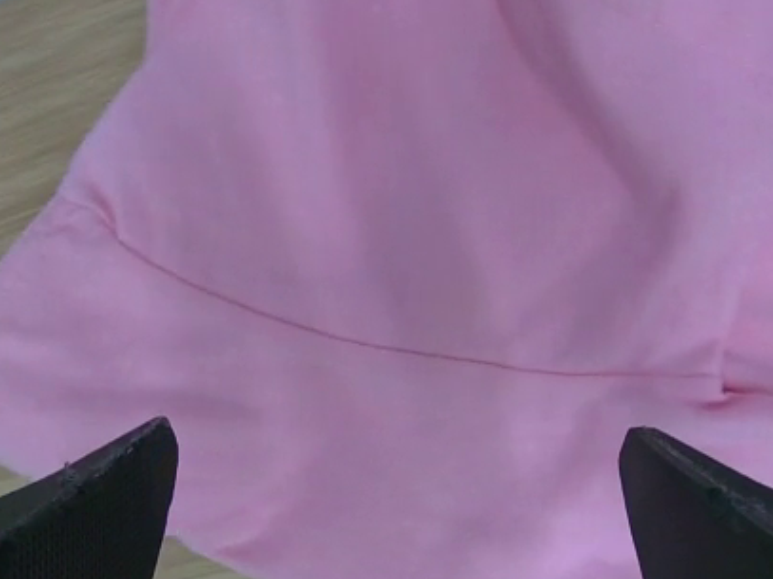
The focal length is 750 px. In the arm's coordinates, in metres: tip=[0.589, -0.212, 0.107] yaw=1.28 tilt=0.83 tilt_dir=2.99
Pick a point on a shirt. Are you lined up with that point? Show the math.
Shirt: at (439, 270)
Where the gripper would land if lowered straight down: (450, 394)
Offset right in the picture ≈ -0.003 m
Offset up in the picture ≈ 0.039 m
Picture right, in the arm's axes = (cos(yaw), sin(yaw)) = (cos(1.28), sin(1.28)) = (0.287, 0.958)
Picture up, in the arm's axes = (-sin(yaw), cos(yaw)) = (-0.958, 0.287)
Move = offset right × picture right + offset up × picture up = -0.003 × (0.287, 0.958) + 0.039 × (-0.958, 0.287) = (-0.038, 0.008) m
Target = tip + move = (0.589, -0.212) + (-0.038, 0.008) = (0.551, -0.204) m
Length of the move = √((-0.038)² + 0.008²) = 0.039 m
Lined up (within 0.02 m)? 0.039 ≥ 0.02, so no
